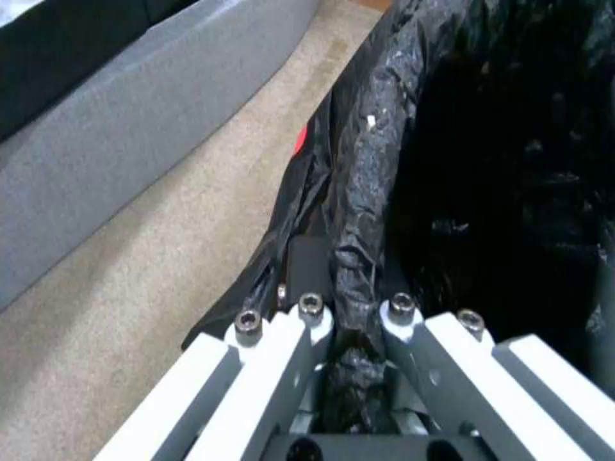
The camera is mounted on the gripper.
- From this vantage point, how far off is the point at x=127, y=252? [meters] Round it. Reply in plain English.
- The camera sees the point at x=127, y=252 at a depth of 0.51 m.
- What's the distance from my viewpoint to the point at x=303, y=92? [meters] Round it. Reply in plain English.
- Looking through the camera, the point at x=303, y=92 is about 0.75 m away.
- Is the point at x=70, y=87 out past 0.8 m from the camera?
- no
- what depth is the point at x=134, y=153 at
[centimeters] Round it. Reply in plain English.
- The distance between the lens and the point at x=134, y=153 is 52 cm.
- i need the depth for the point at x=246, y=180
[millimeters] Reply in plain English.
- From the lens, the point at x=246, y=180 is about 607 mm away.
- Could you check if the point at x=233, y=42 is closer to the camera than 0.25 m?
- no
